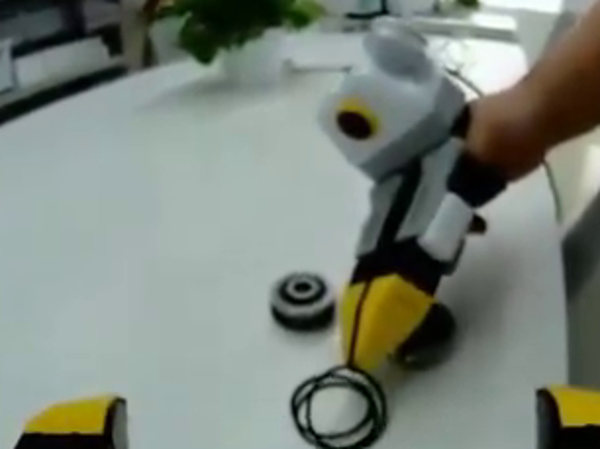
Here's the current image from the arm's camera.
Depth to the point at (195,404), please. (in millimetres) It's 213 mm away.
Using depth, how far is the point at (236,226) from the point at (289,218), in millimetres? About 49 mm.
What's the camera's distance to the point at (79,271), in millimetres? About 325 mm from the camera.
